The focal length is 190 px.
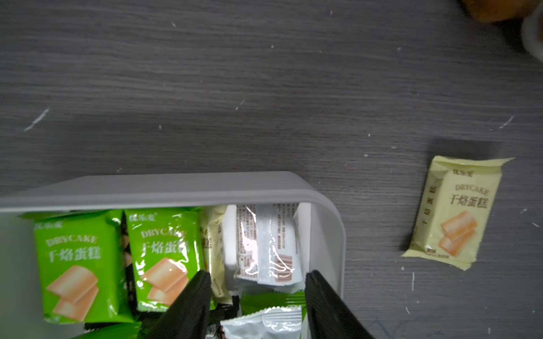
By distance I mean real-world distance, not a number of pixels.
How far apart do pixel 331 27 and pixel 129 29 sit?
0.438 feet

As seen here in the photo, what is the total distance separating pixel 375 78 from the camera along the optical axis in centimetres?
13.4

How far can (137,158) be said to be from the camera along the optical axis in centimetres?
13.9

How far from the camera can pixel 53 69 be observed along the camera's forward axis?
0.128 meters

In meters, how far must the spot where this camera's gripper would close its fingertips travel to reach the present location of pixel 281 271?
0.046

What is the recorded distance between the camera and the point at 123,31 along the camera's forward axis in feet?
0.409

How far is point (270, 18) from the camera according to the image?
12.6 centimetres

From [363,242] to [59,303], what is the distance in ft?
0.665

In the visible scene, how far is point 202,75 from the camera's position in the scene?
0.427ft

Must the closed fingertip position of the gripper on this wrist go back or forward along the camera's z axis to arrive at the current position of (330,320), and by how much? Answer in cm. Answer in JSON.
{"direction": "back", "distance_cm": 3.0}

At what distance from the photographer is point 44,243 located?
0.347 feet

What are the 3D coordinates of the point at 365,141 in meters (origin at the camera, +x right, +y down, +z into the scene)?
(0.075, -0.020, 0.140)

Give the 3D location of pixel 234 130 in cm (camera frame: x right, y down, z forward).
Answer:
(-2.2, -2.7, 13.7)

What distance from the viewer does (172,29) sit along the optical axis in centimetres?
12.5

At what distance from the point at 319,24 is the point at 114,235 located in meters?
0.178

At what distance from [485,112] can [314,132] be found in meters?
0.127

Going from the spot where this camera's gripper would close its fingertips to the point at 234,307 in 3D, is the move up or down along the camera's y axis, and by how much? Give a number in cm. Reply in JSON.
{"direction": "down", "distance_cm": 4.0}

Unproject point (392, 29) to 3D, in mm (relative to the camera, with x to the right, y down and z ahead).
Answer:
(87, -89, 129)

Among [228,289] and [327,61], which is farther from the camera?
[228,289]

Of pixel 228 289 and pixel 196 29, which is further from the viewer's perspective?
pixel 228 289

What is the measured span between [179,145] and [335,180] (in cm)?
11.9

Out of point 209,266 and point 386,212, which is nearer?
point 209,266

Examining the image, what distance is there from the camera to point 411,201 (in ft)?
0.490

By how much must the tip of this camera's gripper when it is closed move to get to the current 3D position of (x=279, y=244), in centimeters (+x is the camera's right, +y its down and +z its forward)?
(1.0, -0.2, 3.9)

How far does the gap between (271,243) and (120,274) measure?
9.4 cm
